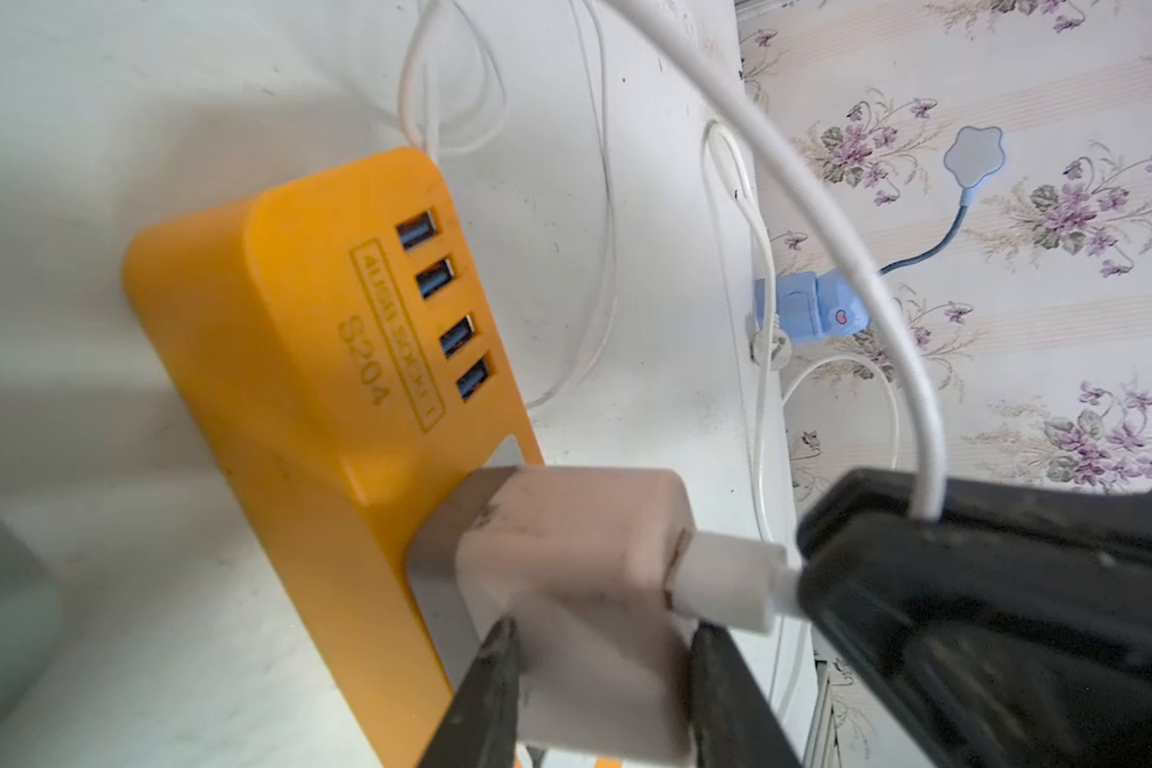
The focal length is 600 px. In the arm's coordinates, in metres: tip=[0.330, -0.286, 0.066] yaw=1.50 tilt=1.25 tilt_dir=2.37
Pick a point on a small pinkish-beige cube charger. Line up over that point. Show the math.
Small pinkish-beige cube charger: at (575, 566)
Where the gripper would land: (610, 646)
Offset right in the picture ≈ -0.016 m
Offset up in the picture ≈ 0.012 m
Picture right, in the arm's axes = (cos(yaw), sin(yaw)) = (cos(1.50), sin(1.50)) = (0.071, 0.997)
Picture up, in the arm's axes = (-sin(yaw), cos(yaw)) = (-0.997, 0.071)
Move = offset right · picture right + offset up · picture up = -0.016 · (0.071, 0.997) + 0.012 · (-0.997, 0.071) = (-0.013, -0.015) m
Goal = tip + move = (0.330, -0.286) + (-0.013, -0.015) = (0.317, -0.301) m
Length of the move = √((-0.013)² + (-0.015)²) = 0.01985 m
Lined up before moving (within 0.02 m)? 0.01985 < 0.02, so yes
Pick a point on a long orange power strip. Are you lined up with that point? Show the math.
Long orange power strip: at (316, 352)
Where the gripper would land: (610, 646)
Offset right in the picture ≈ -0.039 m
Offset up in the picture ≈ 0.040 m
Picture right, in the arm's axes = (cos(yaw), sin(yaw)) = (cos(1.50), sin(1.50)) = (0.071, 0.997)
Picture up, in the arm's axes = (-sin(yaw), cos(yaw)) = (-0.997, 0.071)
Move = offset right · picture right + offset up · picture up = -0.039 · (0.071, 0.997) + 0.040 · (-0.997, 0.071) = (-0.043, -0.036) m
Goal = tip + move = (0.330, -0.286) + (-0.043, -0.036) = (0.287, -0.322) m
Length of the move = √((-0.043)² + (-0.036)²) = 0.056 m
Lined up (within 0.02 m)? 0.056 ≥ 0.02, so no
